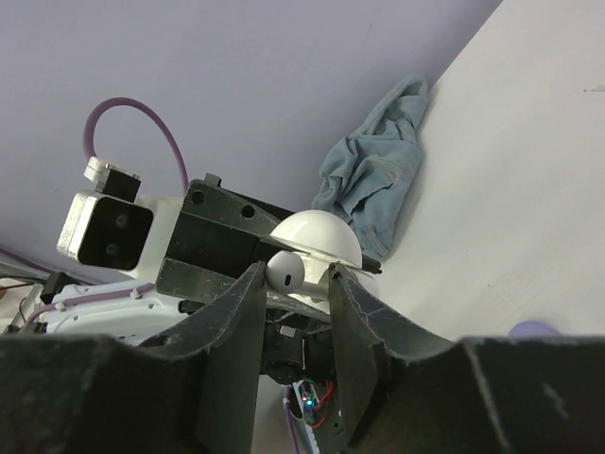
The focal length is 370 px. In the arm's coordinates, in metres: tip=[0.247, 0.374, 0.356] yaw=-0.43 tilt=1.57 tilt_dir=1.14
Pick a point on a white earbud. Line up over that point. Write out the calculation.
White earbud: pixel (285, 267)
Going straight down, the gripper lands at: (301, 271)
Offset right in the picture ≈ 0.000 m
Offset up in the picture ≈ -0.002 m
Picture right, in the arm's axes = (cos(yaw), sin(yaw)) = (cos(-0.43), sin(-0.43)) = (0.909, -0.417)
Picture up, in the arm's axes = (-sin(yaw), cos(yaw)) = (0.417, 0.909)
Move = offset right × picture right + offset up × picture up = 0.000 × (0.909, -0.417) + (-0.002) × (0.417, 0.909) = (-0.001, -0.002) m
Target = tip + move = (0.247, 0.374) + (-0.001, -0.002) = (0.246, 0.372) m
Distance to move = √((-0.001)² + (-0.002)²) = 0.002 m
Lined up already (within 0.02 m)? 0.002 < 0.02, so yes
